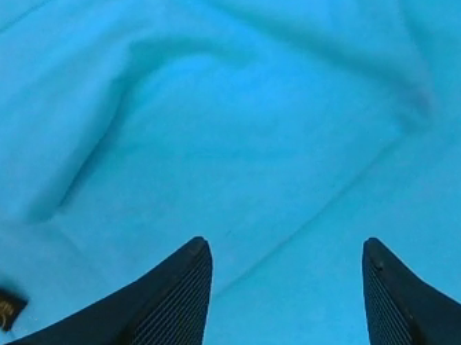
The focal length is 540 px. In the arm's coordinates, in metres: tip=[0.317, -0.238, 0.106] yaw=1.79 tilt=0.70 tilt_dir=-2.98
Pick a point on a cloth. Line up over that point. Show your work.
Cloth: at (275, 82)
Going straight down, the gripper lands at: (282, 191)
Offset right in the image ≈ -0.002 m
Offset up in the image ≈ 0.048 m
Image right, in the arm's axes = (cos(yaw), sin(yaw)) = (cos(1.79), sin(1.79)) = (-0.217, 0.976)
Image up, in the arm's axes = (-sin(yaw), cos(yaw)) = (-0.976, -0.217)
Move = offset right × image right + offset up × image up = -0.002 × (-0.217, 0.976) + 0.048 × (-0.976, -0.217) = (-0.046, -0.012) m
Target = tip + move = (0.317, -0.238) + (-0.046, -0.012) = (0.271, -0.250) m
Distance to move = √((-0.046)² + (-0.012)²) = 0.048 m
Lined up before the move (within 0.02 m)? 0.048 ≥ 0.02, so no
